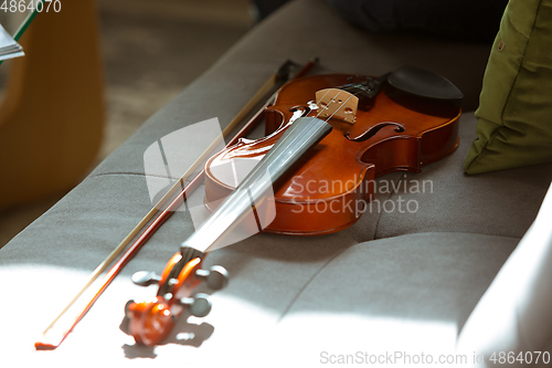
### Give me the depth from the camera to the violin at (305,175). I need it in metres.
0.742 metres.

